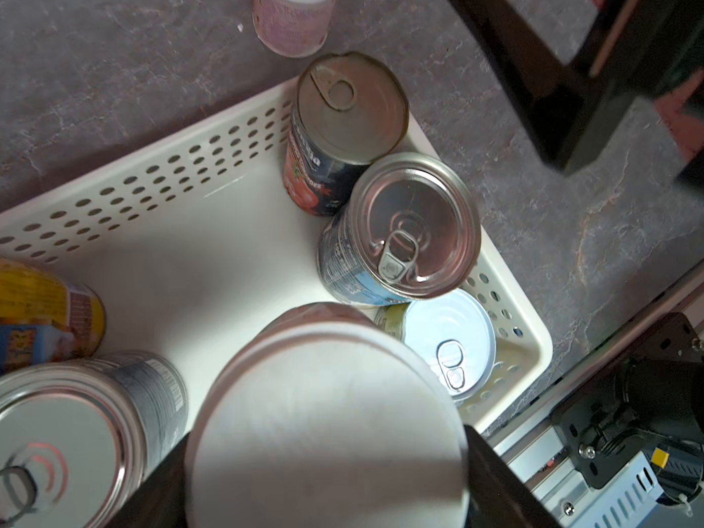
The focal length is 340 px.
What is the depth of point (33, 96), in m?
0.280
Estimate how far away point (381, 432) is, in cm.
7.7
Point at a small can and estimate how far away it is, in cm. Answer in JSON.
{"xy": [350, 112], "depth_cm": 21.5}
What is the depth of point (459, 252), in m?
0.210
